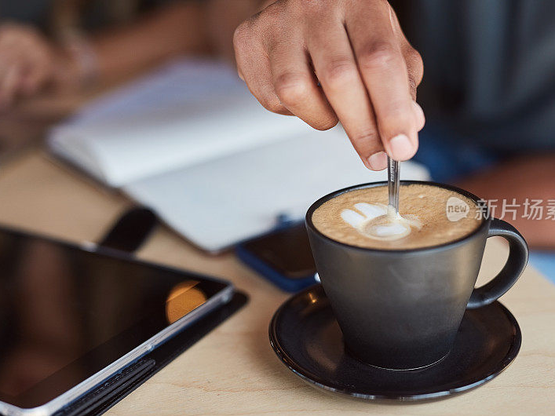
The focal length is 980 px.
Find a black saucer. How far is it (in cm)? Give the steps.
Position in the image: (366, 381)
Edges: (272, 346), (512, 360)
Span in the image = √((512 − 272)² + (360 − 346)²) = 240 px
Physical span ≈ 12.6 cm
Distance = focal length × physical span ÷ span in the image = 980 × 12.6 ÷ 240 = 51.5 cm
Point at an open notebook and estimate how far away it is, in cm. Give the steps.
Position in the image: (209, 153)
Edges: (55, 128), (422, 178)
Span in the image = √((422 − 55)² + (178 − 128)²) = 370 px
Physical span ≈ 32.0 cm
Distance = focal length × physical span ÷ span in the image = 980 × 32.0 ÷ 370 = 84.8 cm
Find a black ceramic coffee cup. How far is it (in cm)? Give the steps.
Position in the image: (410, 288)
Edges: (331, 305), (526, 261)
Span in the image = √((526 − 331)² + (305 − 261)²) = 200 px
Physical span ≈ 10.1 cm
Distance = focal length × physical span ÷ span in the image = 980 × 10.1 ÷ 200 = 49.5 cm
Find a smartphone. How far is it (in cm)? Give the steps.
Position in the image: (282, 257)
Edges: (242, 242), (315, 271)
Span in the image = √((315 − 242)² + (271 − 242)²) = 79 px
Physical span ≈ 5.1 cm
Distance = focal length × physical span ÷ span in the image = 980 × 5.1 ÷ 79 = 63.3 cm
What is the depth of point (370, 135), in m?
0.522
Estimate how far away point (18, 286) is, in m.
0.603
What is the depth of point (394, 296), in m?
0.482
